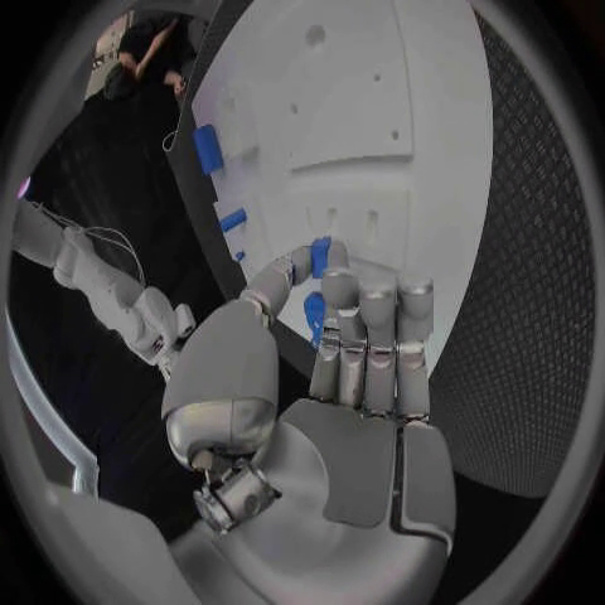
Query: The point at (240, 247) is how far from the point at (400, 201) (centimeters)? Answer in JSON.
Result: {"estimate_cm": 26.4}
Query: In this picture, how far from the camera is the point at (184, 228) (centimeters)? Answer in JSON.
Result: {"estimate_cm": 56.3}
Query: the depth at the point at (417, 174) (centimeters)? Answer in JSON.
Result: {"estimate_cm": 8.5}
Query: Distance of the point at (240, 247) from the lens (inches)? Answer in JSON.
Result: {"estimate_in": 11.4}
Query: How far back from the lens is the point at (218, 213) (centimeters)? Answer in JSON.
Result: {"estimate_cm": 28.5}
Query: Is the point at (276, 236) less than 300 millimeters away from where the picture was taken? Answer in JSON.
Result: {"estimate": true}
